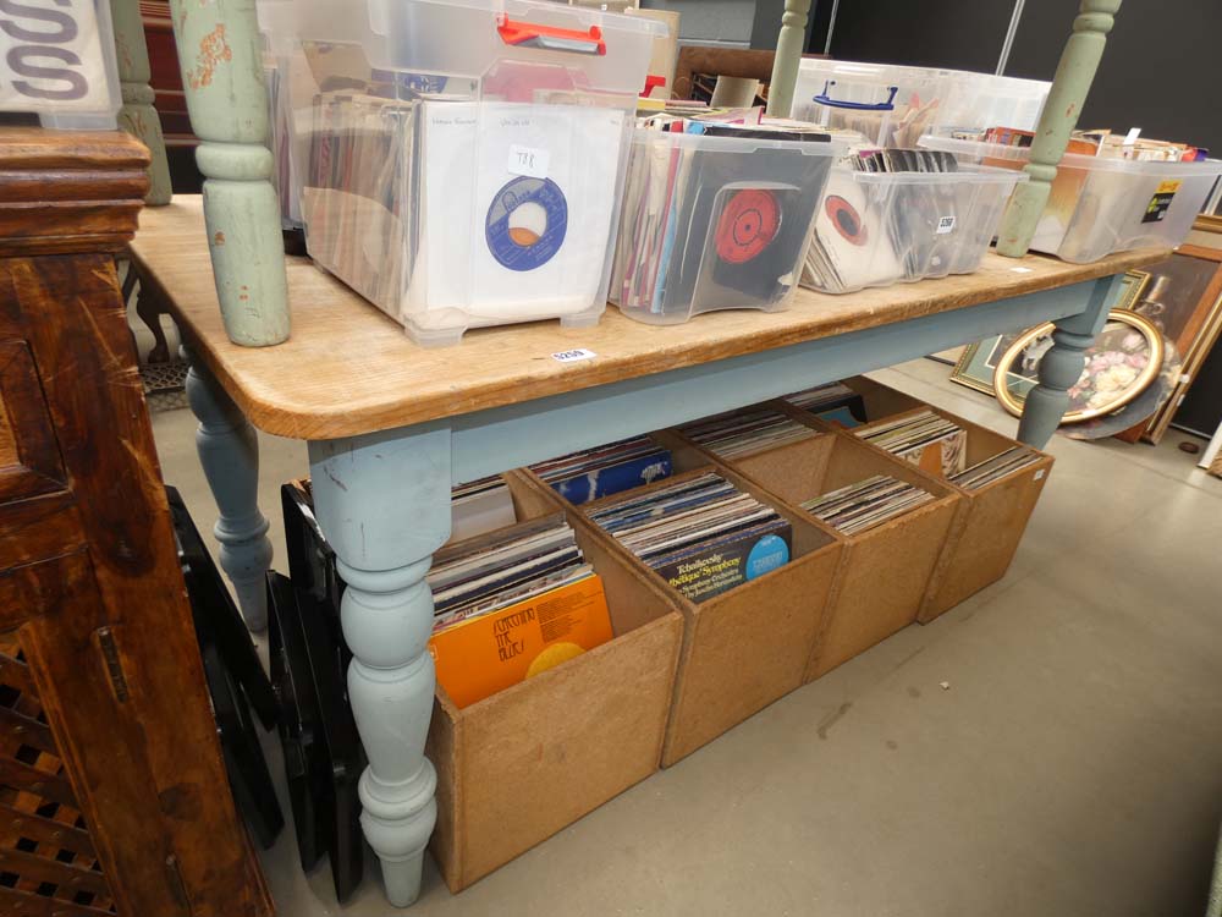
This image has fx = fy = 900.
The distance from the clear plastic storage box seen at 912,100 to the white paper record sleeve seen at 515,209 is 112.7 cm.
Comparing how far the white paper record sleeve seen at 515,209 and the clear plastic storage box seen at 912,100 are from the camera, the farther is the clear plastic storage box.
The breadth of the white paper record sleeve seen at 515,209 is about 17.9 cm.
